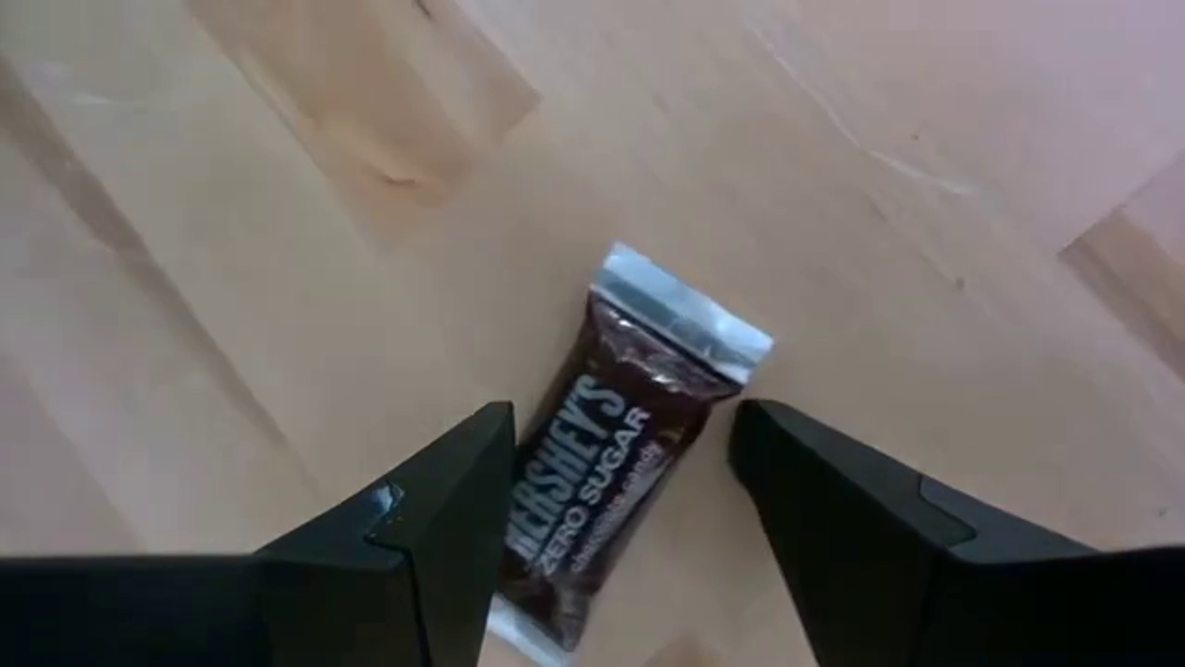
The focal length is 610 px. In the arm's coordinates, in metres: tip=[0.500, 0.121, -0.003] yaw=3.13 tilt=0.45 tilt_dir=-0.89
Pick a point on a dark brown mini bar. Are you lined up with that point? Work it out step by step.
Dark brown mini bar: at (602, 469)
Going straight down, the gripper lands at: (649, 434)
Gap right in the image ≈ -0.006 m
Gap up in the image ≈ -0.004 m
Image right, in the arm's axes = (cos(yaw), sin(yaw)) = (cos(3.13), sin(3.13)) = (-1.000, 0.012)
Image up, in the arm's axes = (-sin(yaw), cos(yaw)) = (-0.012, -1.000)
Move = gap right × image right + gap up × image up = -0.006 × (-1.000, 0.012) + (-0.004) × (-0.012, -1.000) = (0.006, 0.004) m
Goal = tip + move = (0.500, 0.121) + (0.006, 0.004) = (0.506, 0.125) m
Length of the move = √(0.006² + 0.004²) = 0.007 m
Lined up (within 0.02 m)? 0.007 < 0.02, so yes
